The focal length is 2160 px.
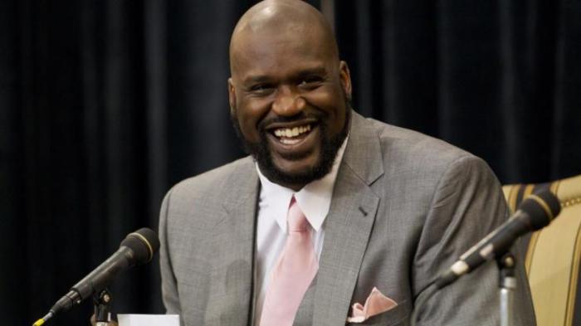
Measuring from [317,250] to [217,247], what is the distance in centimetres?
41

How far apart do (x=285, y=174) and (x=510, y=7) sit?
4.87 ft

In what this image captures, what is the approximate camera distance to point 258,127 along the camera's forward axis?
572cm

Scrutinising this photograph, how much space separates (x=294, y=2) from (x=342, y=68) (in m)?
0.24

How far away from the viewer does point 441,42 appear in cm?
716

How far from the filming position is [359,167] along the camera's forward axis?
575cm

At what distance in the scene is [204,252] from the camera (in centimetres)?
605

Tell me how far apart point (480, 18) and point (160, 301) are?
6.07ft

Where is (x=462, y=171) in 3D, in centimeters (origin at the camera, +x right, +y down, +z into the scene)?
(43, 2, 539)

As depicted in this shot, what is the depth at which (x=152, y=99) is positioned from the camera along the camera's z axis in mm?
8203

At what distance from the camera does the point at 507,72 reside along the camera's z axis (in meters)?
6.96

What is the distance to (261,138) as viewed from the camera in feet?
18.9

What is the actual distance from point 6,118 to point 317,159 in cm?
265

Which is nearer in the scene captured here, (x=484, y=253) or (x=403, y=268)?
(x=484, y=253)

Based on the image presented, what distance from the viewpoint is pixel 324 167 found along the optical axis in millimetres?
5684

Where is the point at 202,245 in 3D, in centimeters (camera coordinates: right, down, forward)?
(-25, 23, 608)

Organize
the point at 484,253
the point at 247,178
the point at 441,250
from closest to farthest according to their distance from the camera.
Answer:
1. the point at 484,253
2. the point at 441,250
3. the point at 247,178

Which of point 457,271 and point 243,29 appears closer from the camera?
point 457,271

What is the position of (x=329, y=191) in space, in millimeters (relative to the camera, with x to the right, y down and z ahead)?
(104, 76, 5805)

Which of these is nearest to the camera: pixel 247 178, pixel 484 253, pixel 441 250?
pixel 484 253

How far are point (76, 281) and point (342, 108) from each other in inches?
111

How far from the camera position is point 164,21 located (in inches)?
319

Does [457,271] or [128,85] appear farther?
[128,85]
